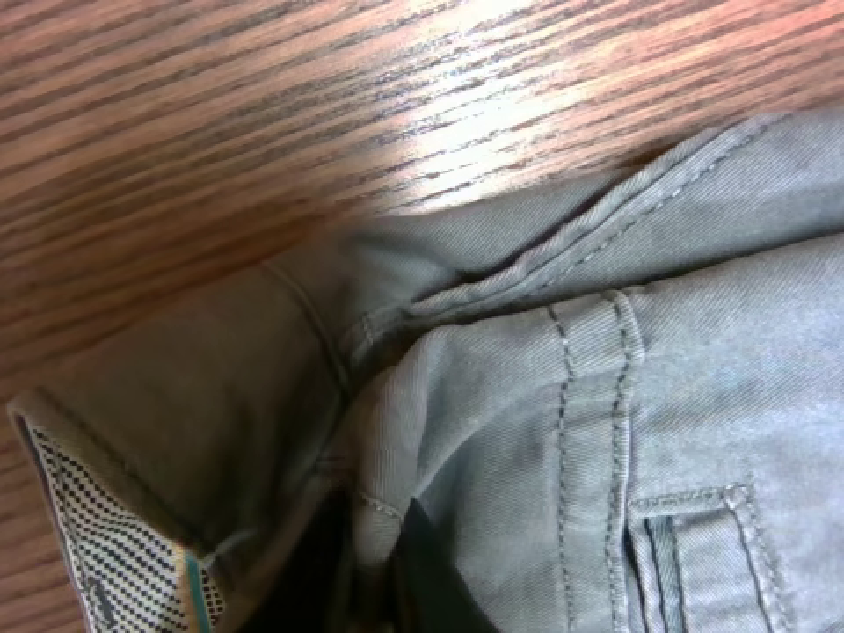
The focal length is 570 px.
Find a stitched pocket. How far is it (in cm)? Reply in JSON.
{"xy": [707, 581], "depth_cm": 11.5}
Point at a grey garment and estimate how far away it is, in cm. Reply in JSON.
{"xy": [605, 359], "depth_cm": 10.0}
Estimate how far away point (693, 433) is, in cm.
10.7
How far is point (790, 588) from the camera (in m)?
0.117
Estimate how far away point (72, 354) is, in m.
0.097
